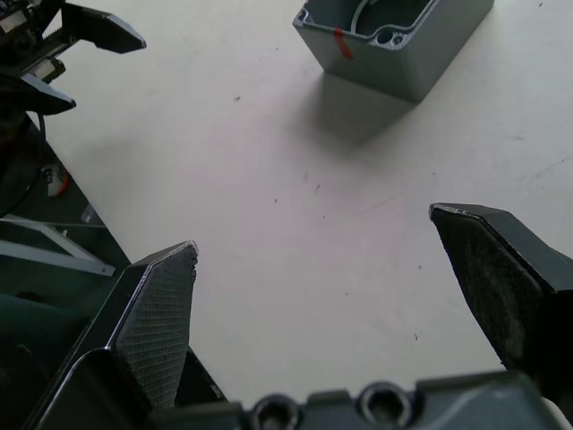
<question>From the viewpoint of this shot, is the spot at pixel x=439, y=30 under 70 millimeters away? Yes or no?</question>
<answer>No.</answer>
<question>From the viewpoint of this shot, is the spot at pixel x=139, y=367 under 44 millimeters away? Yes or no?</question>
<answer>No.</answer>
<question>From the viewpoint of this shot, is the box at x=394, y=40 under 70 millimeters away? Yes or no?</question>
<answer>No.</answer>
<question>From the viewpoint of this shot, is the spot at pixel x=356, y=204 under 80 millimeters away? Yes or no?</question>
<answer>No.</answer>
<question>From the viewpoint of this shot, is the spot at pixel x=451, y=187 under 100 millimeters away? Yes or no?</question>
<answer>No.</answer>
